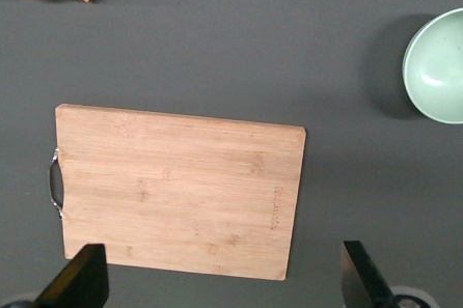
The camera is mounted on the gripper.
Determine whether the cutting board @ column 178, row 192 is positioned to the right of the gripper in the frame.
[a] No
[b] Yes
a

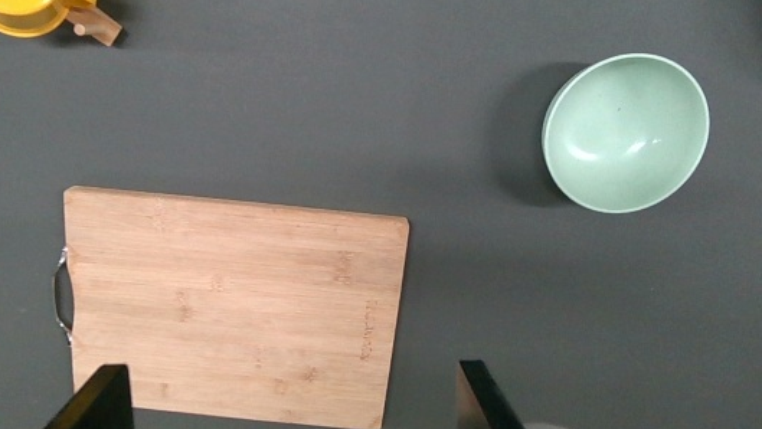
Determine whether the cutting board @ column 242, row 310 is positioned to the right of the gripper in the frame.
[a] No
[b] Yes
a

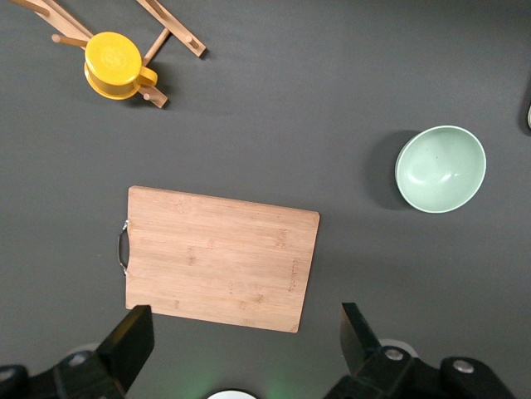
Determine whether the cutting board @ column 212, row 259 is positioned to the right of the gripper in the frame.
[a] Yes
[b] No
b

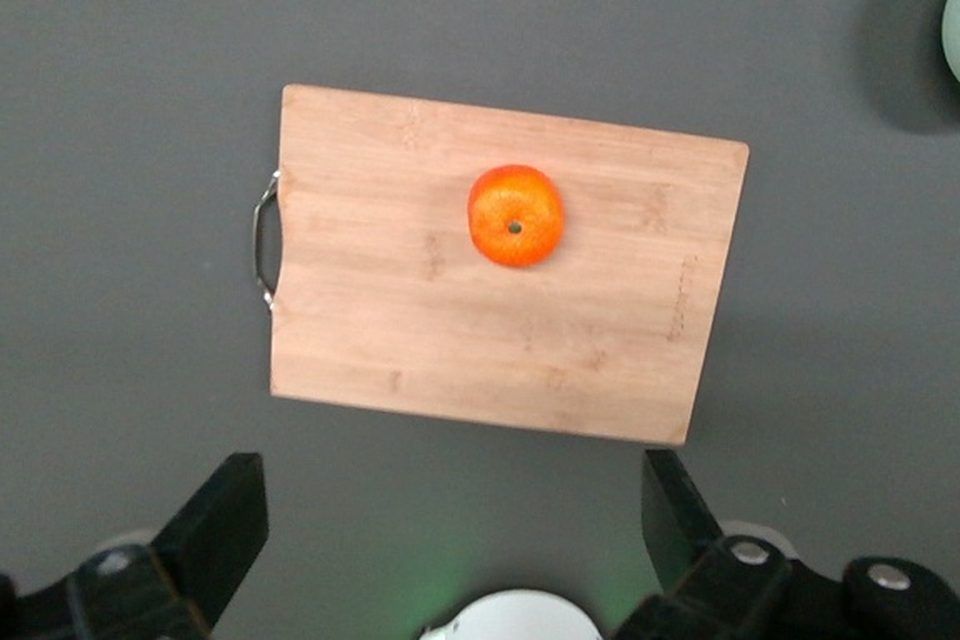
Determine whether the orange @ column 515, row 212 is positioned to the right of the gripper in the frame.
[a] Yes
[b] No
a

